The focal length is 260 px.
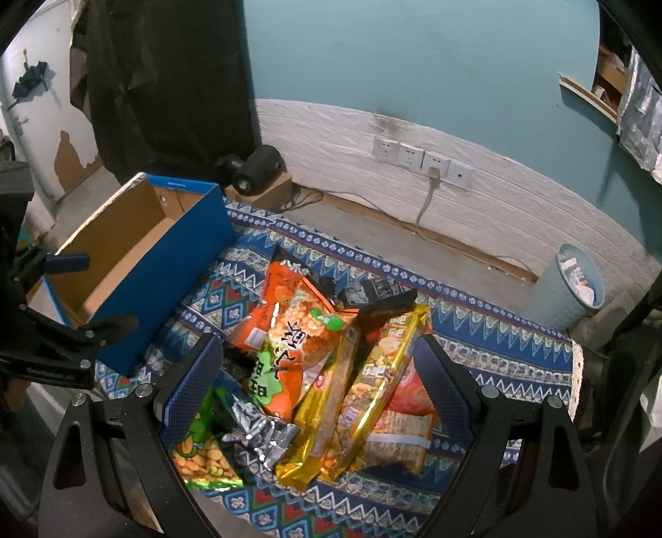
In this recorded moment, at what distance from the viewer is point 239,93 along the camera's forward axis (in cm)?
75.6

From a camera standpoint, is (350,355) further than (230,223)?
No

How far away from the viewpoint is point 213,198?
1.154ft

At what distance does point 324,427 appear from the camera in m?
0.223

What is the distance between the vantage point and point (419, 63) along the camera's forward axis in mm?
517

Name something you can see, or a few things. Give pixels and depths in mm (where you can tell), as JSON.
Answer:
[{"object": "silver bag", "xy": [258, 433], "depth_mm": 193}, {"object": "orange-and-green bag", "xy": [296, 345], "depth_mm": 222}, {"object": "pale blue waste bin", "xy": [578, 282]}]

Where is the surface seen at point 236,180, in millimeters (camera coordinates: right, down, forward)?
(-355, -334, 891)

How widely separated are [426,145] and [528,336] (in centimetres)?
62.8

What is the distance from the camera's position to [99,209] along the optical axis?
0.499m

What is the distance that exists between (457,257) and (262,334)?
0.833 metres

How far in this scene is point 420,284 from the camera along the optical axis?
0.356 meters

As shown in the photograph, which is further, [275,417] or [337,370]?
[337,370]

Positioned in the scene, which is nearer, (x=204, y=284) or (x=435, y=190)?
(x=204, y=284)

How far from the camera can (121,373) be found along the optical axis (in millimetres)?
247

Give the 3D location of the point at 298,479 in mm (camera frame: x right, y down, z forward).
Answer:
(-29, 209, 193)

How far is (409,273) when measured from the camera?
36.7 cm

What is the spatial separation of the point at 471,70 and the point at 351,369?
0.753 metres

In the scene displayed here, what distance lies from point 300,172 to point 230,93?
443 millimetres
